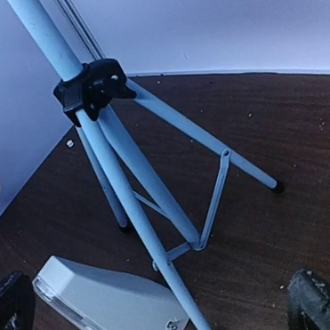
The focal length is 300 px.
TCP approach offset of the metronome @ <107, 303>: 100mm.
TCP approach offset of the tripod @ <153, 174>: 190mm.
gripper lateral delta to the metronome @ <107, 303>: Left: 47mm.
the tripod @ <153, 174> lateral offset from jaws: Left: 4mm.
